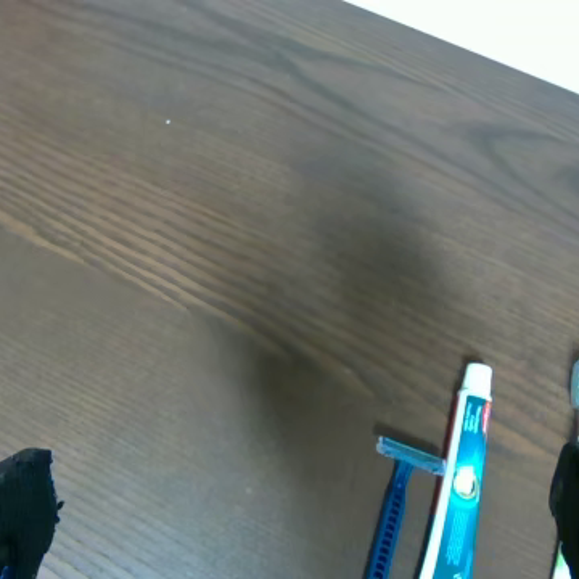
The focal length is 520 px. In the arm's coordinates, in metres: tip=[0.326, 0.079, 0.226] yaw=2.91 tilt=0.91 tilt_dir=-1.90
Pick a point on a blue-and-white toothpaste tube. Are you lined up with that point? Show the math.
Blue-and-white toothpaste tube: at (459, 541)
Where the gripper would land if it went straight down: (240, 518)
Error right in the picture ≈ 0.127 m
Error up in the picture ≈ -0.011 m
Picture right, in the arm's axes = (cos(yaw), sin(yaw)) = (cos(2.91), sin(2.91)) = (-0.973, 0.230)
Picture up, in the arm's axes = (-sin(yaw), cos(yaw)) = (-0.230, -0.973)
Move = error right × picture right + error up × picture up = 0.127 × (-0.973, 0.230) + (-0.011) × (-0.230, -0.973) = (-0.121, 0.040) m
Target = tip + move = (0.326, 0.079) + (-0.121, 0.040) = (0.205, 0.119) m
Length of the move = √((-0.121)² + 0.040²) = 0.127 m
Lined up (within 0.02 m)? 0.127 ≥ 0.02, so no
